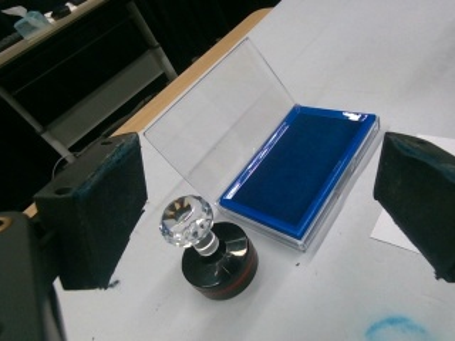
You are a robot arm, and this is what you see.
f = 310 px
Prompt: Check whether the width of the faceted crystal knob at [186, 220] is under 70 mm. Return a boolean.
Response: True

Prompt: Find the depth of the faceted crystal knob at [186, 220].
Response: Somewhere near 7.0 in.

